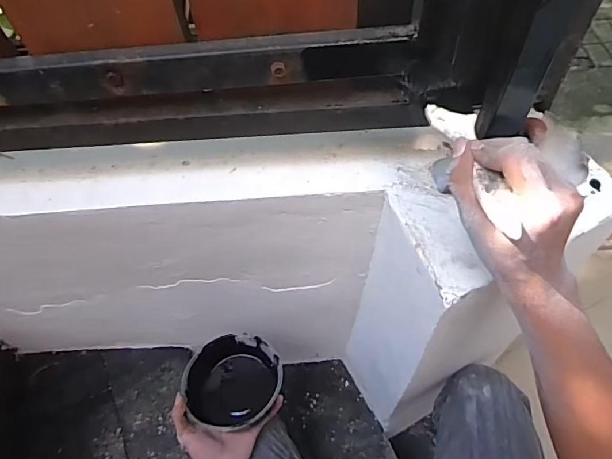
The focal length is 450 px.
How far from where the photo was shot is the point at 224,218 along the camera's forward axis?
0.55 metres

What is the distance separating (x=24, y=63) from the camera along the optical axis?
398mm

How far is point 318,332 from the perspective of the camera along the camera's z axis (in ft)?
3.20

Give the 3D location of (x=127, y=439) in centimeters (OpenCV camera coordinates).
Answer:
(-32.6, 38.5, 82.9)

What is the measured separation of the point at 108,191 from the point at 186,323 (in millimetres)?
440

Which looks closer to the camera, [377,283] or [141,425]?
[377,283]

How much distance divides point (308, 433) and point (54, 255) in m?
0.62

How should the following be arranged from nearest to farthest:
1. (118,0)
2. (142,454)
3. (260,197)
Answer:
1. (118,0)
2. (260,197)
3. (142,454)

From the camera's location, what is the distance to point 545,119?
0.54 m

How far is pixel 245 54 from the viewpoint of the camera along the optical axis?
0.39m

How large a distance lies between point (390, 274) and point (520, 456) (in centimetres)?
34.0

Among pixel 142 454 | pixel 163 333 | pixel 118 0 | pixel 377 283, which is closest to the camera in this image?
pixel 118 0

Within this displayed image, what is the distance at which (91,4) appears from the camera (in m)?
0.37

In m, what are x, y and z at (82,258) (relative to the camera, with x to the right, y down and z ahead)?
(-0.319, 0.041, 0.646)

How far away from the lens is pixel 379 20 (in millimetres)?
397

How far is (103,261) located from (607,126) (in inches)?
90.54

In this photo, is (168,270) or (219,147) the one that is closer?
(219,147)

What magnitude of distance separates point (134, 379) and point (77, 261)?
33.6cm

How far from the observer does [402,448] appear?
3.589 feet

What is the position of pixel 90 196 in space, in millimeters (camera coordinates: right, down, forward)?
(-253, -39, 531)

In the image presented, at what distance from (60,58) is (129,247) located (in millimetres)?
271

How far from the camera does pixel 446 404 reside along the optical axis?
2.516 feet

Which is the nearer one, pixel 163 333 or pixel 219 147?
pixel 219 147
